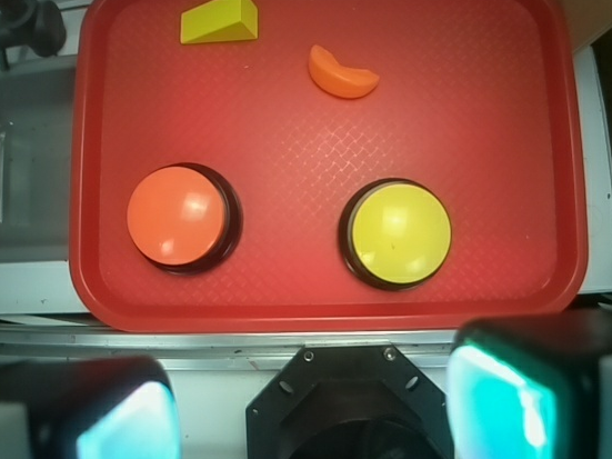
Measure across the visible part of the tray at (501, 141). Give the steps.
Physical size ~ 41.4 cm
Edge pixels: (72, 153), (581, 153)
Size in pixels = 581 - 72 = 509 px
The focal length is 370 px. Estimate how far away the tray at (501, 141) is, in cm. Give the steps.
Distance = focal length * physical size / size in pixels = 370 * 41.4 / 509 = 30.1 cm
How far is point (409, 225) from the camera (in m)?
0.26
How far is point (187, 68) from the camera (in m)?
0.30
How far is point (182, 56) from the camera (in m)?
0.30
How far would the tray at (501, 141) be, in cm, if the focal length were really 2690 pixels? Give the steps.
Distance = focal length * physical size / size in pixels = 2690 * 41.4 / 509 = 218.8 cm
